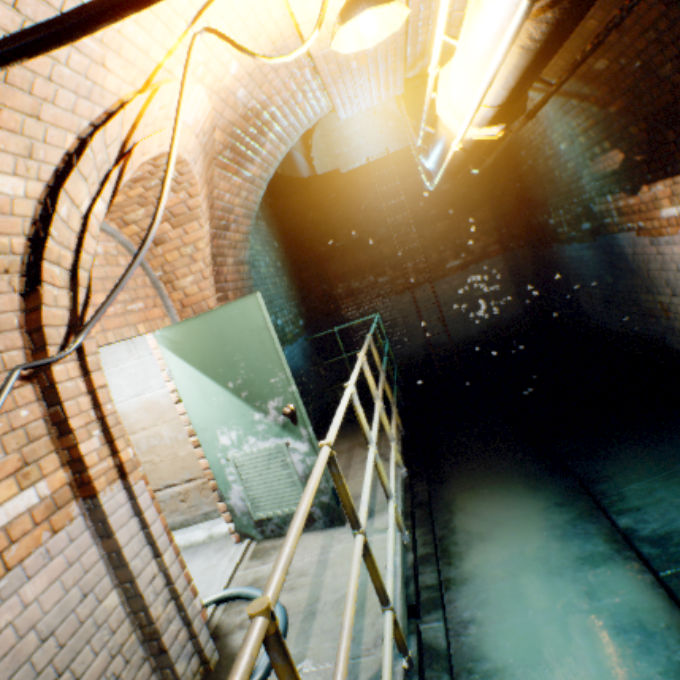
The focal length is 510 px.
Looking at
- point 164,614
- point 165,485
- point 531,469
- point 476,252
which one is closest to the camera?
point 164,614

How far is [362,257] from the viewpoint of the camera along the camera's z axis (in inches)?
426

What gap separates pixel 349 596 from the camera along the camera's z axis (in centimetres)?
207

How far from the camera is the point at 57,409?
2.63m

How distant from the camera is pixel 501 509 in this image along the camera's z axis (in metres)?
5.57

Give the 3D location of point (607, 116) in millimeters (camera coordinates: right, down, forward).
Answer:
(2578, -2136, 5062)

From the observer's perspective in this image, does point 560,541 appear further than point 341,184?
No

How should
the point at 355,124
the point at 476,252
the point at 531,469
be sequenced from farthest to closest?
1. the point at 355,124
2. the point at 476,252
3. the point at 531,469

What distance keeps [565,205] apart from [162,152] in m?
6.25

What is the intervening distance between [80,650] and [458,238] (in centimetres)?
966

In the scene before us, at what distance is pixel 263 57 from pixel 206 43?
1.79ft

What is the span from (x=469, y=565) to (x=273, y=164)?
4848 mm

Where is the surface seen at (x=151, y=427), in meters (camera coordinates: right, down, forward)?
(-1.86, 0.87, 4.93)

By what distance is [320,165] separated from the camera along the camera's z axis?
25.0 meters

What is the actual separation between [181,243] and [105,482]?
2.43 metres

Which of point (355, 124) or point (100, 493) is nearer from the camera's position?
point (100, 493)

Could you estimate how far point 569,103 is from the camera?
543cm

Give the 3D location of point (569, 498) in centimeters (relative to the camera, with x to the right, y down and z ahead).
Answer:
(244, 169, 533)

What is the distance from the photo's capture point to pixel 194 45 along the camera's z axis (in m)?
3.11

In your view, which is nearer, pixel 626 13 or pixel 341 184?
pixel 626 13

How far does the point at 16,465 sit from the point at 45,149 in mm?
1560

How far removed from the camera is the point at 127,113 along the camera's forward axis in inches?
117

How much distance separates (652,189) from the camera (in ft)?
16.6
